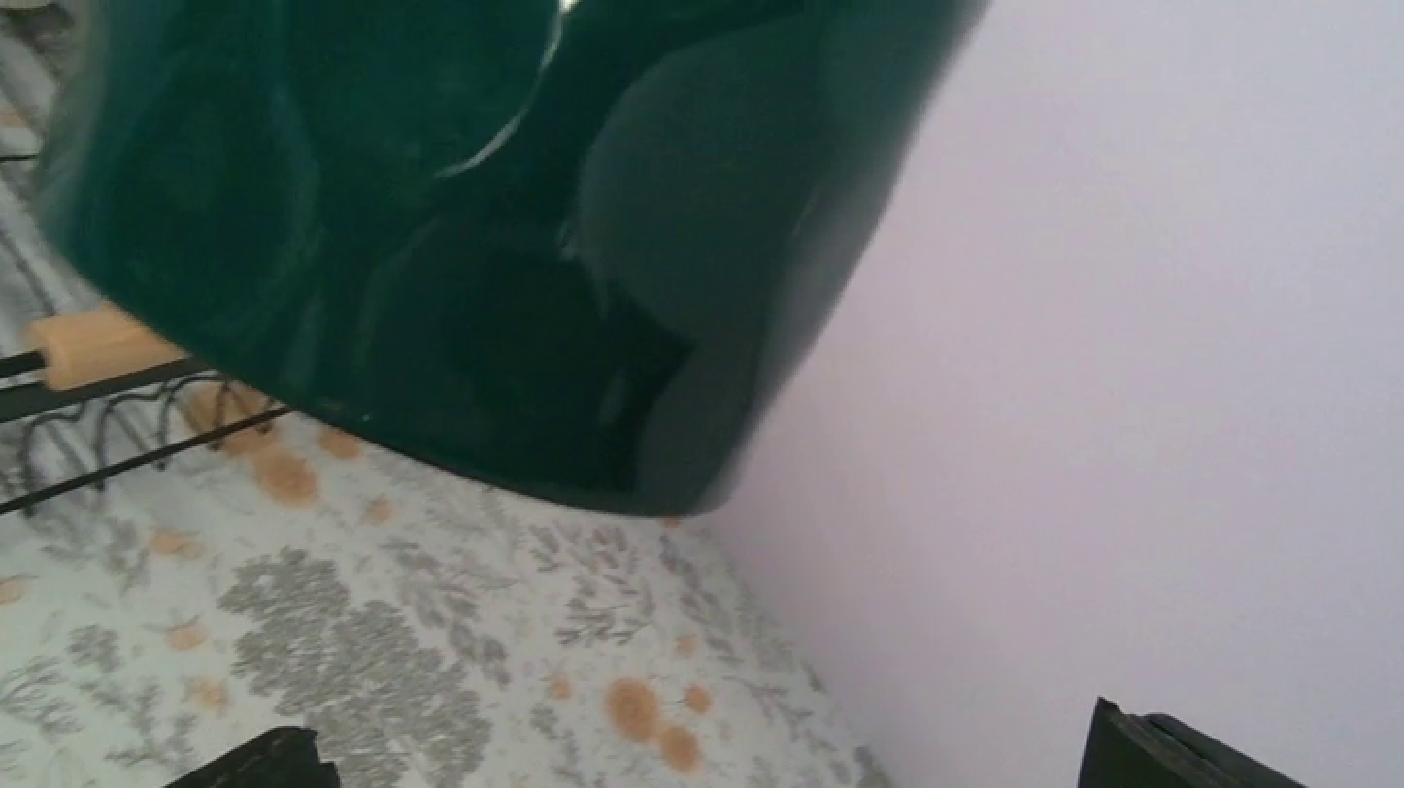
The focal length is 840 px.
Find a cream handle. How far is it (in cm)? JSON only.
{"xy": [92, 344], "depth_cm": 21.4}
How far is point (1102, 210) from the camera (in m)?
0.427
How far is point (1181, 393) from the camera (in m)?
0.439
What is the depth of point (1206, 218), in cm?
40.4
